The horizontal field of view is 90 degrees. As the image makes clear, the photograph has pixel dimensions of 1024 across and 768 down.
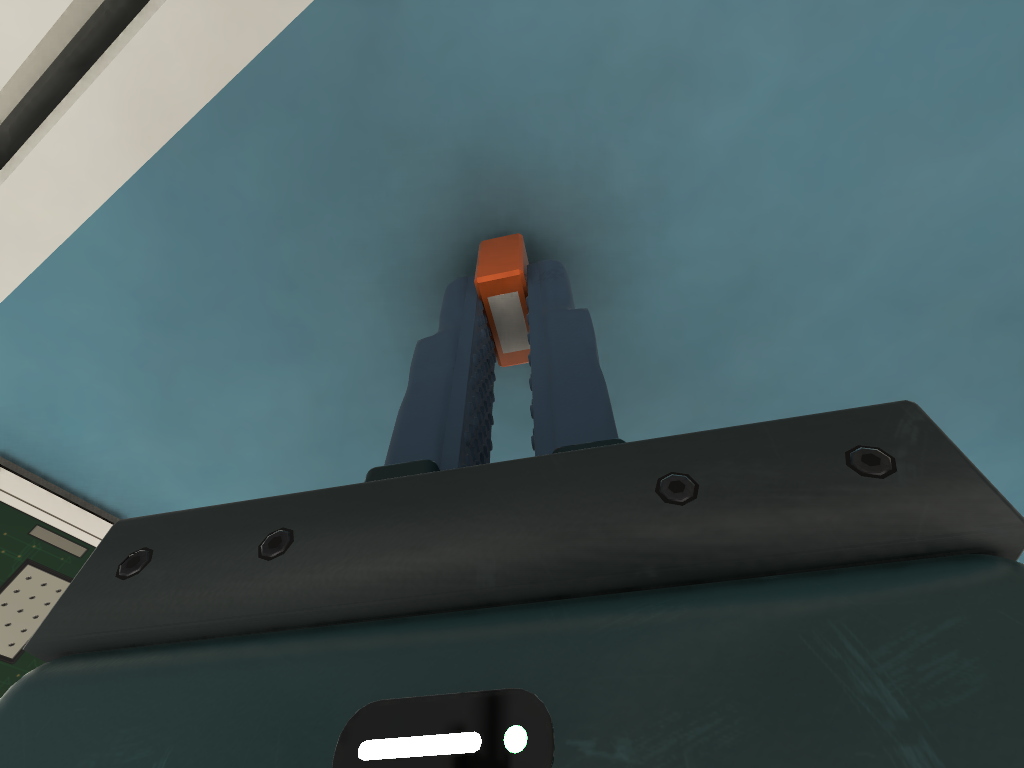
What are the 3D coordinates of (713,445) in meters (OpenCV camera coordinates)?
(0.025, 0.007, 0.063)

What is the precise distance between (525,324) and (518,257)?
0.02m

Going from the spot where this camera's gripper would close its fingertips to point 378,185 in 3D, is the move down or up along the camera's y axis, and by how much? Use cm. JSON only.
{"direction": "up", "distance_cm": 3.2}

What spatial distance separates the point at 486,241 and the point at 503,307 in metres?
0.03

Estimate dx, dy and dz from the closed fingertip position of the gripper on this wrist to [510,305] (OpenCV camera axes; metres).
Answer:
(0.000, 0.004, -0.015)

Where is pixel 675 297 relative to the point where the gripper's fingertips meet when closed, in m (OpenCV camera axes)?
(0.054, -0.003, 0.018)

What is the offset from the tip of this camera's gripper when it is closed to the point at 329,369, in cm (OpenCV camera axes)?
(-6.6, 2.0, 3.6)

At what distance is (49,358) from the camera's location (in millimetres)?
183

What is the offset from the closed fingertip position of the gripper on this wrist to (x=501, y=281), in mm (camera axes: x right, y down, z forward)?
(-2, -1, -19)

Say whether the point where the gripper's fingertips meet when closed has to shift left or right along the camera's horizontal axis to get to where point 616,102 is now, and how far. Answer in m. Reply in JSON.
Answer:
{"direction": "right", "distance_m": 0.027}

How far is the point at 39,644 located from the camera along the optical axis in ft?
0.20

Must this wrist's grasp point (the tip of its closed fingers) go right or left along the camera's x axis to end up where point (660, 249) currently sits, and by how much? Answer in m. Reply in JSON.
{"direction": "right", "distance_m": 0.046}

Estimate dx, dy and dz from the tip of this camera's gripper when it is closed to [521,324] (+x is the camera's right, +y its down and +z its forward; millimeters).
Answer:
(3, 9, -11)

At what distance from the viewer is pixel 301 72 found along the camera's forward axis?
13.0 cm

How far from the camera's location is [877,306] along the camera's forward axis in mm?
171

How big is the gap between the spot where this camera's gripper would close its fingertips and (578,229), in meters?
0.03

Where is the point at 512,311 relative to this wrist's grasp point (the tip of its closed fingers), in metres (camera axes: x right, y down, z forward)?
(0.000, 0.006, -0.014)

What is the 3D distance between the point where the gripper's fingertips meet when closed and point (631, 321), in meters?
0.05

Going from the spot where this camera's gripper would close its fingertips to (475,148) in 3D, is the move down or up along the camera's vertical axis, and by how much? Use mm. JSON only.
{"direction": "up", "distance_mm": 39}
